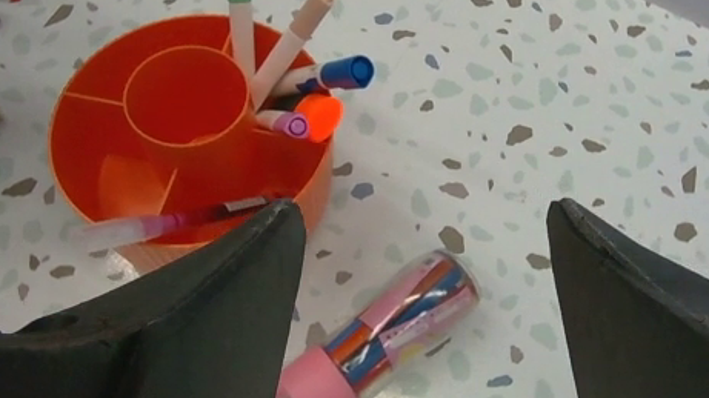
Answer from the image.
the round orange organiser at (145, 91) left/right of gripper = left
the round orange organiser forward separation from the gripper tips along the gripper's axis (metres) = 0.14
